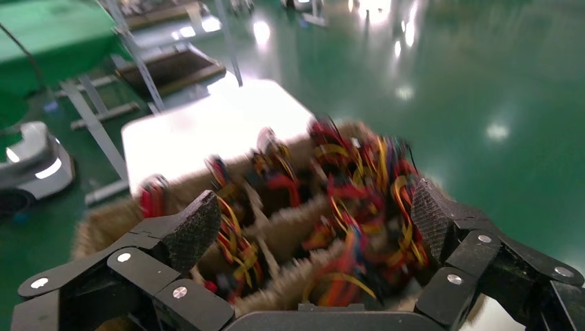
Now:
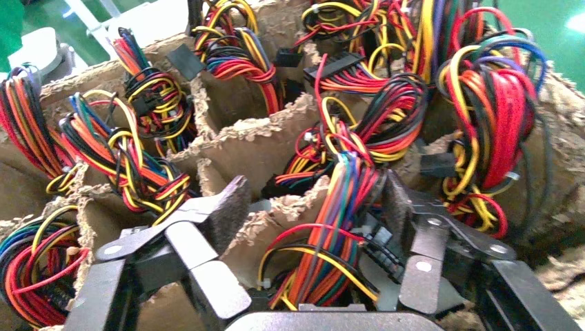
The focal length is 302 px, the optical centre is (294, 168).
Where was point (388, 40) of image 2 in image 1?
[363, 168]
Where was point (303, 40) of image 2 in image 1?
[315, 166]
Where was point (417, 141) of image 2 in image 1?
[384, 222]
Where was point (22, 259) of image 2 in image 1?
hidden
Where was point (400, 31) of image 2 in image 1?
[369, 165]
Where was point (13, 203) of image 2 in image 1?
hidden
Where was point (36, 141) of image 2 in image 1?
hidden
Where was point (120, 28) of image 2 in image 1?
[215, 158]
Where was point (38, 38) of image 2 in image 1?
[31, 132]
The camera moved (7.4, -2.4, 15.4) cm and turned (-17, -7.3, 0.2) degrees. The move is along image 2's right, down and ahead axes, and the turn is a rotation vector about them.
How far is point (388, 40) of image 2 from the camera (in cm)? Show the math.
In image 1: (363, 168)
Lens distortion: small
With the camera's turn undone = (363, 168) rotated by (17, 7.3, -0.2) degrees = (409, 73)
Shift in y = 73 - 40 = 33 px
Pixels from centre = 73 - 168 = -95 px
Depth = (focal length × move down - pixels from centre × move ahead) / shift = (302 × (-2.4) - (-95) × 15.4) / 33 = (-724.8 - (-1463)) / 33 = 738.2 / 33 = 22.4 cm
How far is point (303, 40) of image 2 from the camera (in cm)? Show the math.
In image 1: (315, 166)
Lens distortion: small
With the camera's turn undone = (315, 166) rotated by (17, 7.3, -0.2) degrees = (356, 72)
Shift in x = 356 - 303 = 53 px
Pixels from centre = 356 - 294 = 62 px
Depth = (focal length × move right - pixels from centre × move ahead) / shift = (302 × 7.4 - 62 × 15.4) / 53 = (2234.8 - 954.8) / 53 = 1280 / 53 = 24.2 cm
